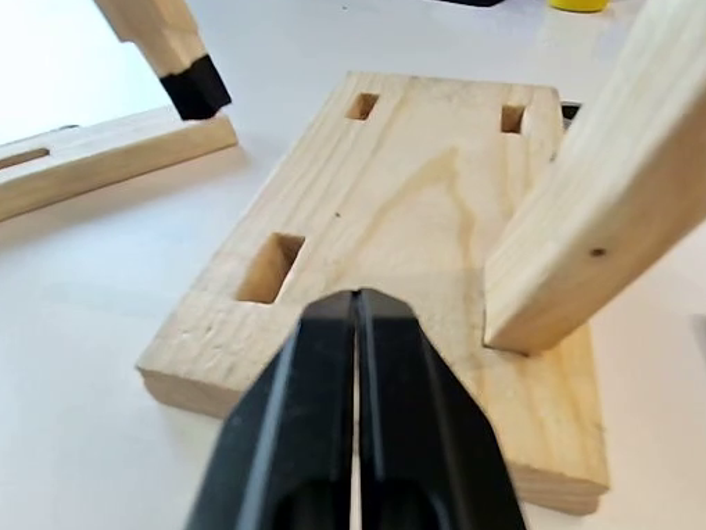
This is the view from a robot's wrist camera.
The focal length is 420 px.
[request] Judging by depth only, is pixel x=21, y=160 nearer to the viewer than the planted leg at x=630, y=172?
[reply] no
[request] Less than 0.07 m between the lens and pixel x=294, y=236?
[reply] no
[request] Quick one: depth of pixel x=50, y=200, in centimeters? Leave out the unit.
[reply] 22.5
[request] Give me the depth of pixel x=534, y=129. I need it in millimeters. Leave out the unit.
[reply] 221
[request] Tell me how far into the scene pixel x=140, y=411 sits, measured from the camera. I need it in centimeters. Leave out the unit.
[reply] 14.1
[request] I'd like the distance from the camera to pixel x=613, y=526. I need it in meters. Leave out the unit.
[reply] 0.111
